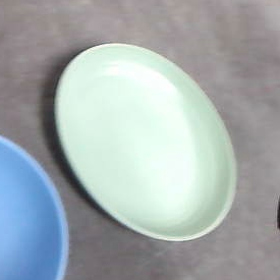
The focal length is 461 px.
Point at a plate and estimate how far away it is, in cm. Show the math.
Pixel: (144, 142)
Endpoints: (75, 57), (215, 228)
Size in the image = √((215 − 75)² + (228 − 57)²) = 221 px
True size ≈ 20.0 cm
Distance = focal length × true size / size in the image = 461 × 20.0 / 221 = 41.7 cm
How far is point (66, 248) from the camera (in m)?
0.306
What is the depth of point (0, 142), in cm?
32.1
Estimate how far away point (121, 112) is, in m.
0.457
